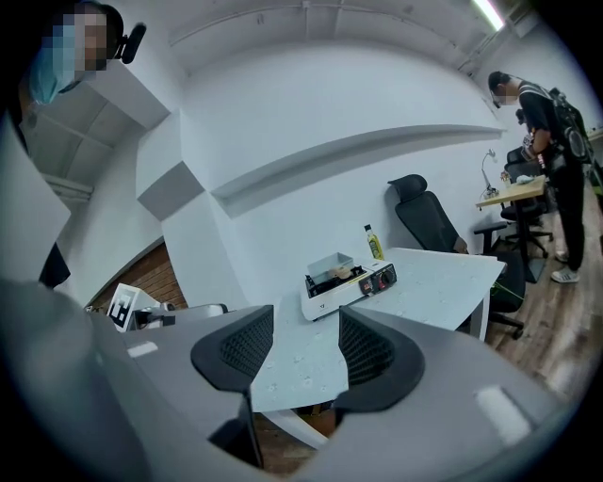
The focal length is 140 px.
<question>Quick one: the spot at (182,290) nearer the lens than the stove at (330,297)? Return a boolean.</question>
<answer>False</answer>
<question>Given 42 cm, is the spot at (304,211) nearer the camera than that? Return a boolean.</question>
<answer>False</answer>
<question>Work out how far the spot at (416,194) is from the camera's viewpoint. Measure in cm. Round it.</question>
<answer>75 cm or so.</answer>
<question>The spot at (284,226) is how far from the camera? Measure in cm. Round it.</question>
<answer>Maybe 83 cm.</answer>
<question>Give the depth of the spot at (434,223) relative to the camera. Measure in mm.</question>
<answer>Maybe 673 mm.</answer>
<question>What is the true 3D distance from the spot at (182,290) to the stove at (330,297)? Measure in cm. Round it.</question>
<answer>~84 cm</answer>
